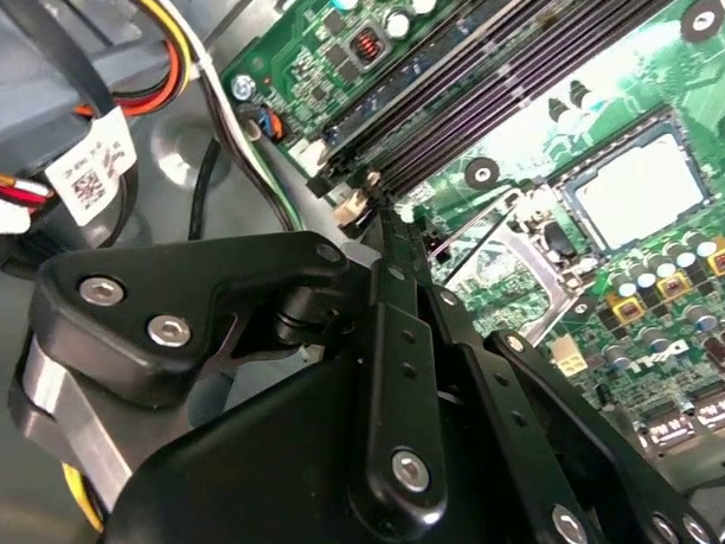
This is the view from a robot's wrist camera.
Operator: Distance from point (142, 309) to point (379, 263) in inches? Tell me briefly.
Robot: Around 2.4 in.
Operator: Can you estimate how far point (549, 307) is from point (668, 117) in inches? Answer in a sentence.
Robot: That's roughly 3.0 in.
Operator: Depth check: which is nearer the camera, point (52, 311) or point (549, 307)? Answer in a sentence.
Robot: Point (52, 311) is closer.
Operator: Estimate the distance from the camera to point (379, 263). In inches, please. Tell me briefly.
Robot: Close to 4.7 in.
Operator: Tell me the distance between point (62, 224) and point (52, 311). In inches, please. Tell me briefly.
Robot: Close to 6.1 in.
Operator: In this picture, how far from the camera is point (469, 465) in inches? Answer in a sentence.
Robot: Its depth is about 3.1 in.
